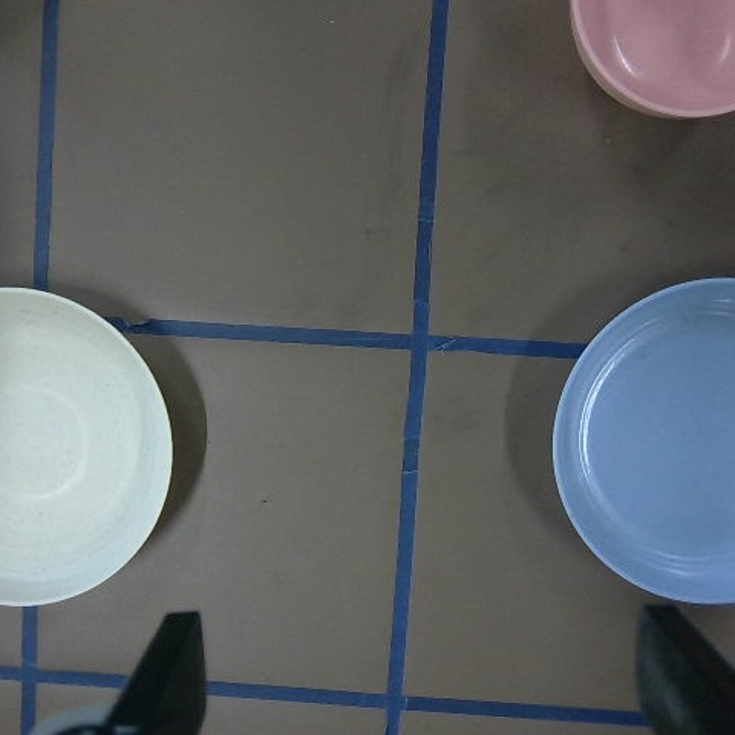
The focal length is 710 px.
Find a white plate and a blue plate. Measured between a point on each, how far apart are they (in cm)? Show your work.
White plate: at (20, 443), depth ≈ 46.4 cm
Blue plate: at (702, 466), depth ≈ 45.4 cm
Offset in the image plane ≈ 43.9 cm
Depth offset = 46.4 - 45.4 = 1.0 cm
Distance = sqrt(offset in the image plane^2 + depth offset^2) = sqrt(43.9^2 + 1.0^2) = 43.9 cm
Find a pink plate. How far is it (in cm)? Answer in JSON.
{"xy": [671, 57], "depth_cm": 43.4}
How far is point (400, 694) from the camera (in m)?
0.47
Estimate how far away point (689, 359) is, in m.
0.45
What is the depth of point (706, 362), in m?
0.45
